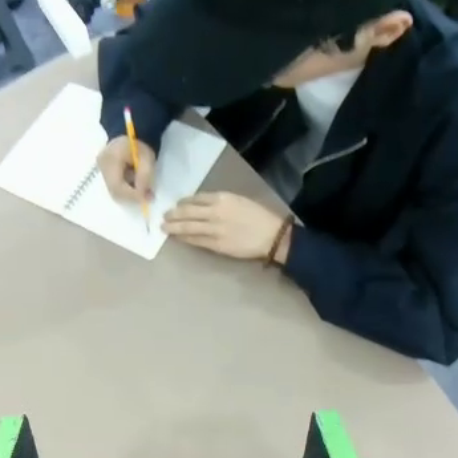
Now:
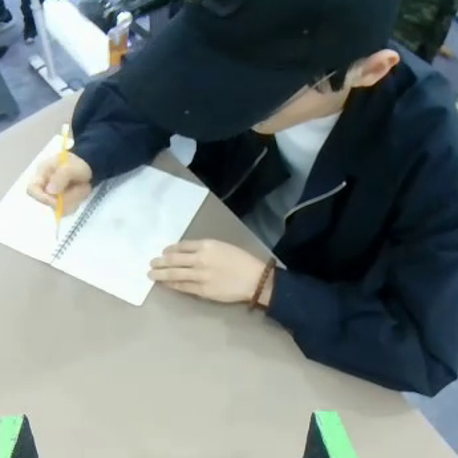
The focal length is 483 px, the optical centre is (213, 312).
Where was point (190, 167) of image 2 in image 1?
[208, 118]
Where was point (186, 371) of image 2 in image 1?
[197, 328]
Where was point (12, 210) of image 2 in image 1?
[23, 158]
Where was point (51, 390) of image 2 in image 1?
[58, 345]
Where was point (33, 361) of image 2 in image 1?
[41, 315]
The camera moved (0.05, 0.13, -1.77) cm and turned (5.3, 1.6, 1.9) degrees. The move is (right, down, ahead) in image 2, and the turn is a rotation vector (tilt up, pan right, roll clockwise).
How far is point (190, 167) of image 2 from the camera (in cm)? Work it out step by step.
Match in image 1: (208, 118)
Lens distortion: too large to triangulate
Estimated depth ~ 76.5 cm
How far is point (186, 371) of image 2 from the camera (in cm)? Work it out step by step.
Match in image 1: (197, 328)
Lens distortion: small
With the camera's turn undone = (197, 328) rotated by (-5.3, -1.6, -1.9) degrees = (185, 374)
Disparity in y = 374 - 371 = 3 px, too small to triangulate
Estimated depth ~ 57.6 cm
